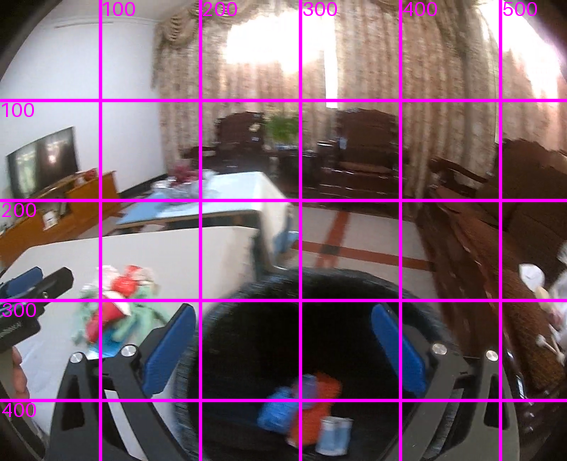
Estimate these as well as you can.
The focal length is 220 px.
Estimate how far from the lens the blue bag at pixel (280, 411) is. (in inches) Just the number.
11.1
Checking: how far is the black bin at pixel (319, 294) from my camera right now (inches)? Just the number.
13.1
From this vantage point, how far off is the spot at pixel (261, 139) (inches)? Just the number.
100.7
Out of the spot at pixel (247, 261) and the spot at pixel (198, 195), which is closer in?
spot at pixel (247, 261)
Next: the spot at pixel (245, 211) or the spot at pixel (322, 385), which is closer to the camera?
spot at pixel (322, 385)
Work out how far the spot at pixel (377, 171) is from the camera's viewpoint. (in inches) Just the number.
70.0
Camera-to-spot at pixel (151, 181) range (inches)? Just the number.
131.5
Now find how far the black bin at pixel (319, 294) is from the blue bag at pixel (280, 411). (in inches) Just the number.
8.5
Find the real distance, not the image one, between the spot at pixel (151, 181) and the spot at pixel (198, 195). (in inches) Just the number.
135.4
